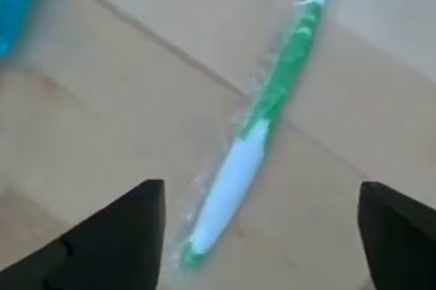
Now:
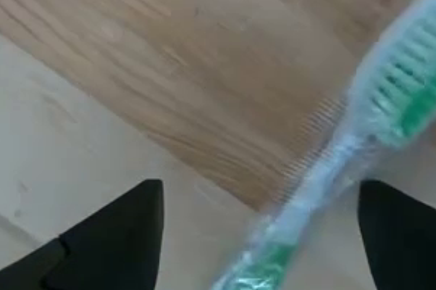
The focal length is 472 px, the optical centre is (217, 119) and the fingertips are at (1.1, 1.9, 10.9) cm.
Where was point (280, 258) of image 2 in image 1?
[314, 11]
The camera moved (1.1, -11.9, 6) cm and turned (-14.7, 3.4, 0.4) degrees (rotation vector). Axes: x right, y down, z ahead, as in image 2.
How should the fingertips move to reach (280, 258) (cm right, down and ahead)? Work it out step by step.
Same point in image 1: (314, 11)
Lens distortion: small
With the camera's turn undone = (314, 11) rotated by (14.7, -3.4, -0.4) degrees = (292, -126)
Shift in y = -126 − 258 = -384 px
Pixels from centre = -126 − 119 = -245 px
Depth = (focal length × move down − pixels from centre × move ahead) ÷ shift = (472 × (-11.9) − (-245) × 6) ÷ (-384) = (-5616.8 − (-1470)) ÷ (-384) = -4146.8 ÷ (-384) = 10.8 cm
Right of the camera = (x − centre x) × depth ÷ focal length = (280 − 217) × 10.8 ÷ 472 = 1.4 cm
Down from the camera = (y − centre y) × depth ÷ focal length = (258 − 119) × 10.8 ÷ 472 = 3.2 cm
Offset = (right, down, depth) − fingertips = (1.4, 3.2, 10.8) − (1.1, 1.9, 10.9) = (0.3, 1.3, -0.1) cm
Between the fingers? maybe
